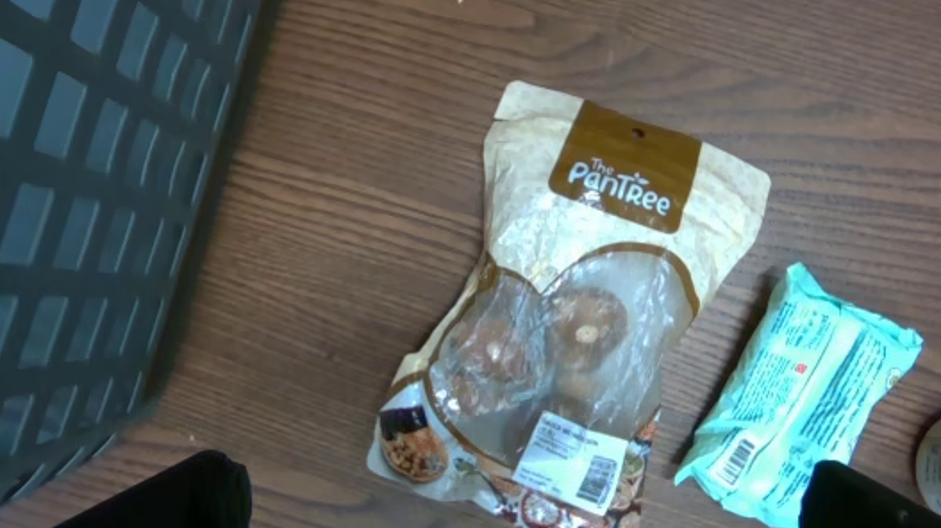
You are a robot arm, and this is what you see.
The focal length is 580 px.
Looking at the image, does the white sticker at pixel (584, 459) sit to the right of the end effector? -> Yep
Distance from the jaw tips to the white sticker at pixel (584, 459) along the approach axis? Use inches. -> 6
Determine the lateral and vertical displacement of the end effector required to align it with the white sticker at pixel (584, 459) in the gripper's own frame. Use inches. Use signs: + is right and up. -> 1, -5
